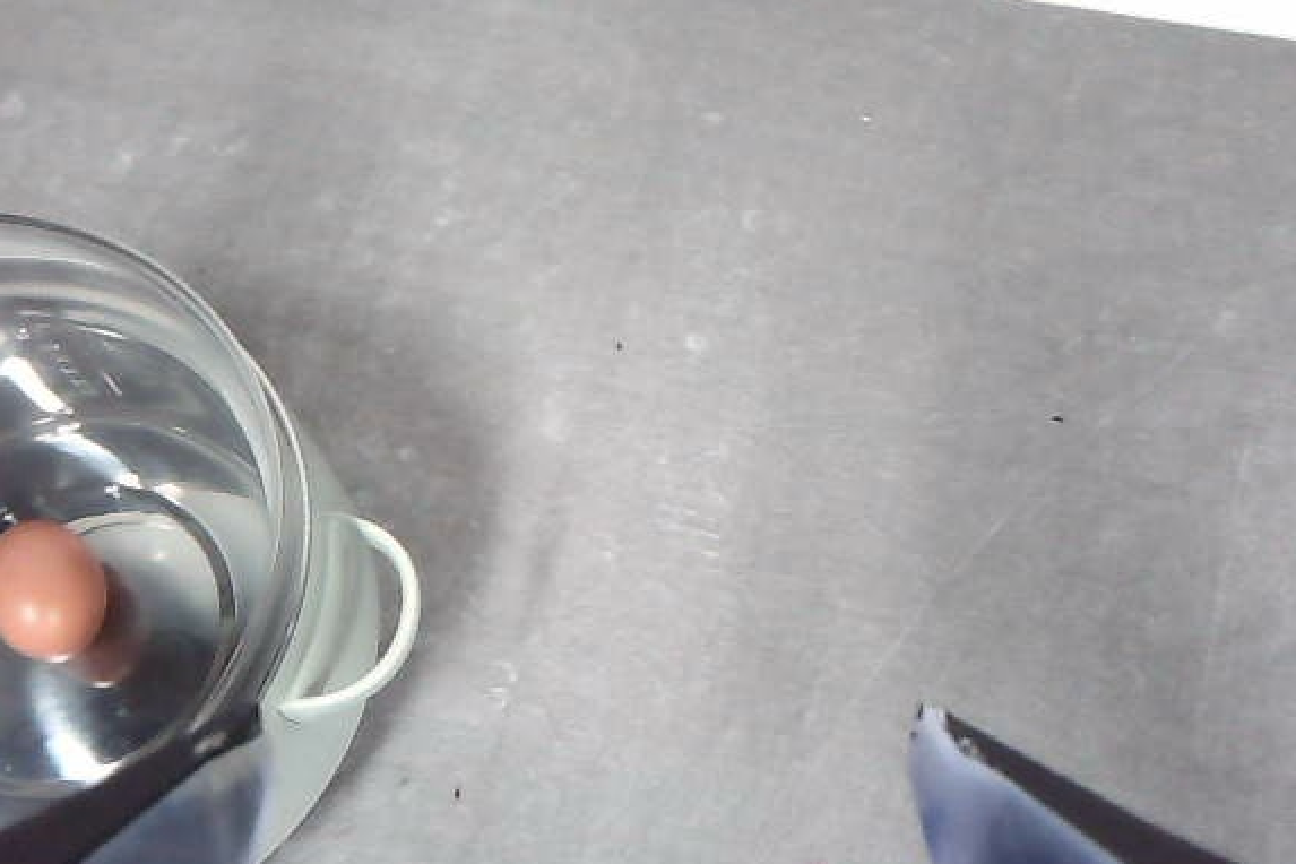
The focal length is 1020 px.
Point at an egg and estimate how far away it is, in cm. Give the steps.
Location: (44, 582)
Edges: (4, 531), (83, 650)
Size in the image = √((83 − 4)² + (650 − 531)²) = 143 px
Real size ≈ 5.4 cm
Depth = focal length × real size / size in the image = 1020 × 5.4 / 143 = 38.5 cm
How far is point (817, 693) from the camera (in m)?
0.46
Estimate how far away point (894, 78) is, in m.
0.59
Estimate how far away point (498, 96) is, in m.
0.58
